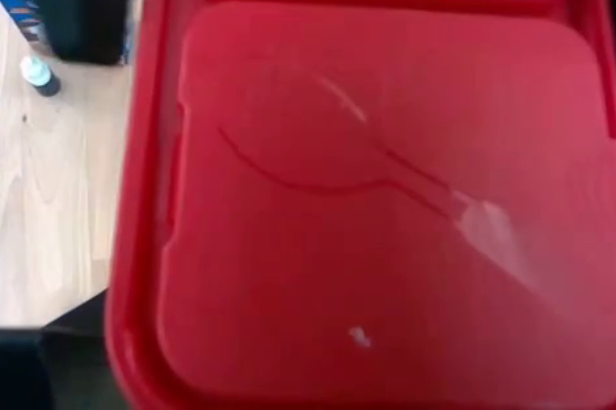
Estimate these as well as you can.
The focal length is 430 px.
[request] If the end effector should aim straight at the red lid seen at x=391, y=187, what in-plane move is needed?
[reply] 1 centimeter right / 4 centimeters up
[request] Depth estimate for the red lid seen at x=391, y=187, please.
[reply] Roughly 5 centimeters
